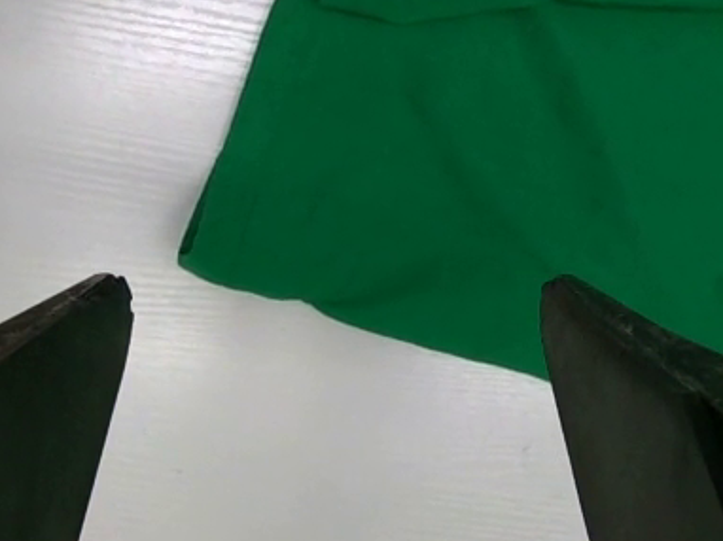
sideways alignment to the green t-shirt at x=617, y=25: right: 5 in
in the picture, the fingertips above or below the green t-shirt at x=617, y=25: below
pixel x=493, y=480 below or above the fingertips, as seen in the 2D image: below
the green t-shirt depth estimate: 13 in
